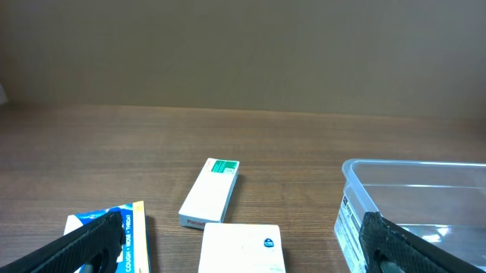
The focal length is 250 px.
If the gripper moves 7.7 cm in the direction it points, is it still short of the white box located at (205, 205), or not? Return a boolean.
=> true
What left-right shift would put the TCP in line with the container located at (426, 194), in centimetres?
=> right: 22.3
What distance separates the container located at (426, 194) from the camera, in centimetres?
=> 29.7
What lateral correction lines the TCP up with the white box located at (205, 205), in centimetres?
=> left: 4.6
